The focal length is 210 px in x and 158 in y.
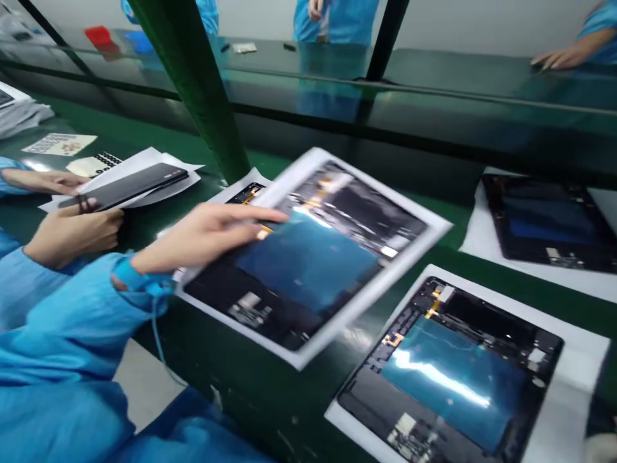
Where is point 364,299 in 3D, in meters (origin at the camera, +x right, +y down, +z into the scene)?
(0.060, 0.099, 0.239)

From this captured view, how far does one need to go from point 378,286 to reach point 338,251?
0.069 meters

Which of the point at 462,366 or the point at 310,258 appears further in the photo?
the point at 462,366

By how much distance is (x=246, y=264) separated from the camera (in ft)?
0.713

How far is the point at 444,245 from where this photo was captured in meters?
0.368

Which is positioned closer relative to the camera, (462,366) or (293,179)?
(293,179)

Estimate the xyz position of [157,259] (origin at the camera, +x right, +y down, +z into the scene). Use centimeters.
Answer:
(-12.9, 3.1, 16.0)

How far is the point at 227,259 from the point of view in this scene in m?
0.214

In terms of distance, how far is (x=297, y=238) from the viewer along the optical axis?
225 mm

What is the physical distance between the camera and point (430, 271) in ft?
1.079

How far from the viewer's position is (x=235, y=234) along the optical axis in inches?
7.22

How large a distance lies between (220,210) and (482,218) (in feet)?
1.430

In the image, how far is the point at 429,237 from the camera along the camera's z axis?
256 mm

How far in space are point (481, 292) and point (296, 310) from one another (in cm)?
26.3

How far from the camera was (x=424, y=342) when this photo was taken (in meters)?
0.277

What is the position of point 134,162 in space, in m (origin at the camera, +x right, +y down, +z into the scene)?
(-0.398, -0.210, 0.426)

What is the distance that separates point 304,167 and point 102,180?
472mm

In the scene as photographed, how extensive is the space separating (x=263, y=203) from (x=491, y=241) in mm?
379

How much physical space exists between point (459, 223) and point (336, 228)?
0.962ft

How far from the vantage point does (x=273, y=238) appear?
8.63 inches
